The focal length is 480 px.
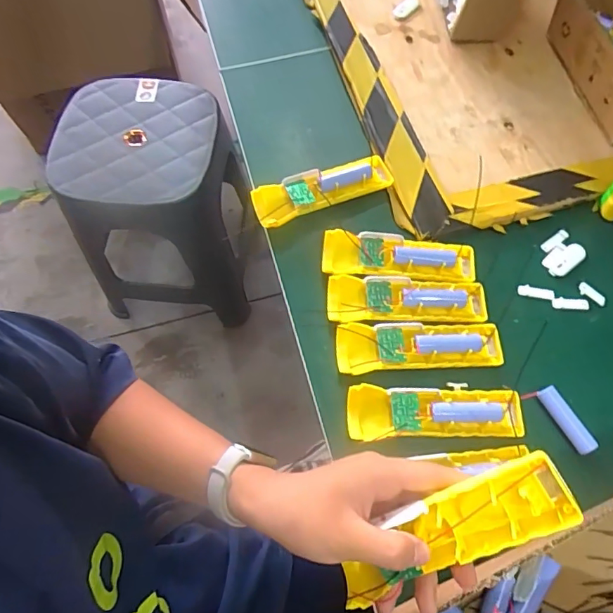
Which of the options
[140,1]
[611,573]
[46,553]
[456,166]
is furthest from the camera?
[140,1]

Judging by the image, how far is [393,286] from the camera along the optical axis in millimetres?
496

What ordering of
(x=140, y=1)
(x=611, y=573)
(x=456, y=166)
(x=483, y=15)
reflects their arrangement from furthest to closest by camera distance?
(x=140, y=1) > (x=483, y=15) > (x=456, y=166) > (x=611, y=573)

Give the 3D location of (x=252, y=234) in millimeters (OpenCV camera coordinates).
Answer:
(-160, -214, 1411)

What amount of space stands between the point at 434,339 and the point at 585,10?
0.46 m

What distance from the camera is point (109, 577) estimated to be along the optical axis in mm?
373

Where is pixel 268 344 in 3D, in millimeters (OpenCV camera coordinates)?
(-100, 100, 1258)

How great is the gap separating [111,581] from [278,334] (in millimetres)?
900

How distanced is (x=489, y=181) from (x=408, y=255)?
155 millimetres

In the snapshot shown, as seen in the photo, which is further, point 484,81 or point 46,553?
point 484,81

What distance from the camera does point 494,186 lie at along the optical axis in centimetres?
56.2

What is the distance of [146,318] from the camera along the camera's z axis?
1306 mm

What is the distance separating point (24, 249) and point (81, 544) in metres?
1.28

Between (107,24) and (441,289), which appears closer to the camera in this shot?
(441,289)

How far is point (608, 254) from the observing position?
54.4cm

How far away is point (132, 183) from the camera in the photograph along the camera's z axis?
88.6 cm

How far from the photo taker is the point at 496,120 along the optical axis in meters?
0.61

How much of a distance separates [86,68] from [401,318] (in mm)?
1203

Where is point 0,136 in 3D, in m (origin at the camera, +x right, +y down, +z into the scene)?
(-0.978, -0.545, 1.519)

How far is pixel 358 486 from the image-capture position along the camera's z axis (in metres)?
0.30

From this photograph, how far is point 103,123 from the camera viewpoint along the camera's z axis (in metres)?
0.95

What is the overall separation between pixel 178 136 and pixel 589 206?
724mm

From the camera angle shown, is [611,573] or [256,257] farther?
[256,257]
